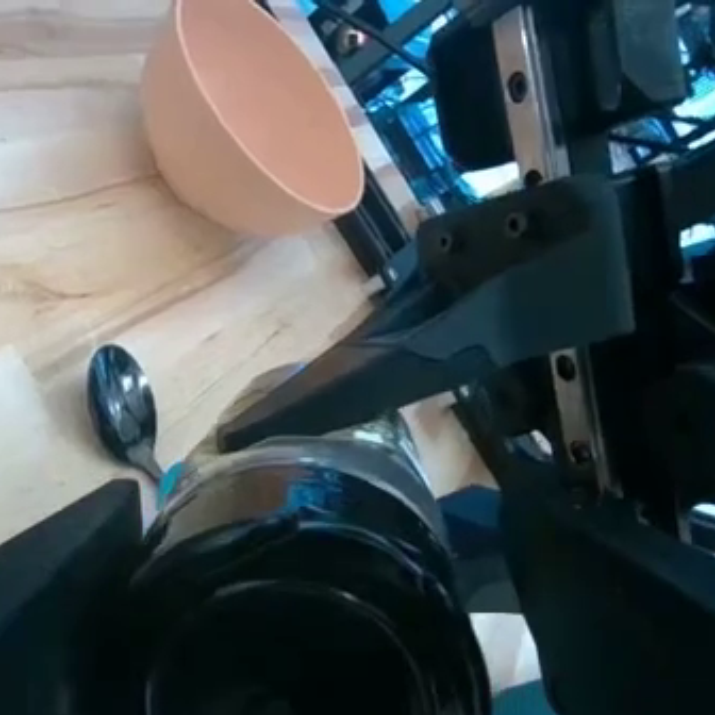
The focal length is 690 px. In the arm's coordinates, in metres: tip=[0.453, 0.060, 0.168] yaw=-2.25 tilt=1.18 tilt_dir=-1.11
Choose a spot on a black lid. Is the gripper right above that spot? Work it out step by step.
Black lid: at (298, 637)
Going straight down, the gripper lands at: (334, 509)
Offset right in the picture ≈ -0.021 m
Offset up in the picture ≈ -0.027 m
Picture right, in the arm's axes = (cos(yaw), sin(yaw)) = (cos(-2.25), sin(-2.25)) = (-0.628, -0.778)
Picture up, in the arm's axes = (-sin(yaw), cos(yaw)) = (0.778, -0.628)
Move = offset right · picture right + offset up · picture up = -0.021 · (-0.628, -0.778) + (-0.027) · (0.778, -0.628) = (-0.008, 0.033) m
Goal = tip + move = (0.453, 0.060) + (-0.008, 0.033) = (0.445, 0.093) m
Length of the move = √((-0.008)² + 0.033²) = 0.034 m
Lined up (within 0.02 m)? 0.034 ≥ 0.02, so no
